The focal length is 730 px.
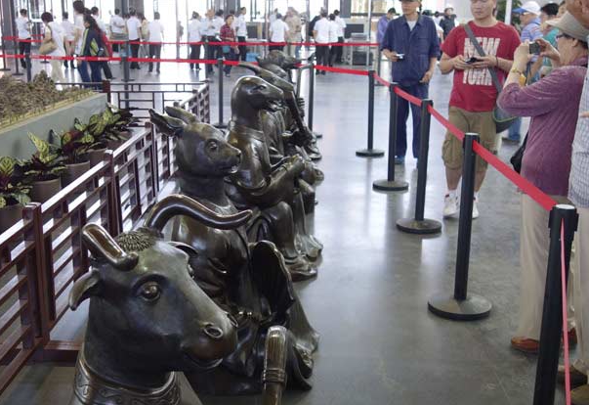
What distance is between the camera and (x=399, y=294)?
480 cm

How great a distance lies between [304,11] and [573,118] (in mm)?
23581

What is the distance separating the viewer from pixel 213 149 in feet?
10.9

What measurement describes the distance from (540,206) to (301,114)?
10.1 ft

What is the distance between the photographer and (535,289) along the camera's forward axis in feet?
12.4

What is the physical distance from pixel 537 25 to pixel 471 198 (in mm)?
6267

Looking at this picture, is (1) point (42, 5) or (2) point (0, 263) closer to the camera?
(2) point (0, 263)

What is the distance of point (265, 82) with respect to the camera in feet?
14.8

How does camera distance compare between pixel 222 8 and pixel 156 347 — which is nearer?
pixel 156 347

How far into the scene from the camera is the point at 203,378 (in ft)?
11.3

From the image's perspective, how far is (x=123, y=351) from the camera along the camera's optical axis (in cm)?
152

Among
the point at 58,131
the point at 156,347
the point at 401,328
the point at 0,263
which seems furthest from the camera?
the point at 58,131

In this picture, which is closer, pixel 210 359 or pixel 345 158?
pixel 210 359

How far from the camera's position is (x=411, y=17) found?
7.87 m

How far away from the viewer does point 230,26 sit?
21038 millimetres

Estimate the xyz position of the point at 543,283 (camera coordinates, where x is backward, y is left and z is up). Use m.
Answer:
(-3.72, -1.27, -0.41)

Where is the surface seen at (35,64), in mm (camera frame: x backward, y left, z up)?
(-22537, 7940, 4235)

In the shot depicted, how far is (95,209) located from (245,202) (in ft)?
3.63

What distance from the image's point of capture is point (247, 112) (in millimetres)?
4458

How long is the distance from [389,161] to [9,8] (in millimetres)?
22630

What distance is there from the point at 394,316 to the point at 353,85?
14106 millimetres

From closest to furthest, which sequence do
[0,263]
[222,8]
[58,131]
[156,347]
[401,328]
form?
1. [156,347]
2. [0,263]
3. [401,328]
4. [58,131]
5. [222,8]

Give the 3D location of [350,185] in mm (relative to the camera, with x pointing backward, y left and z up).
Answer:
(-7761, -591, 180)
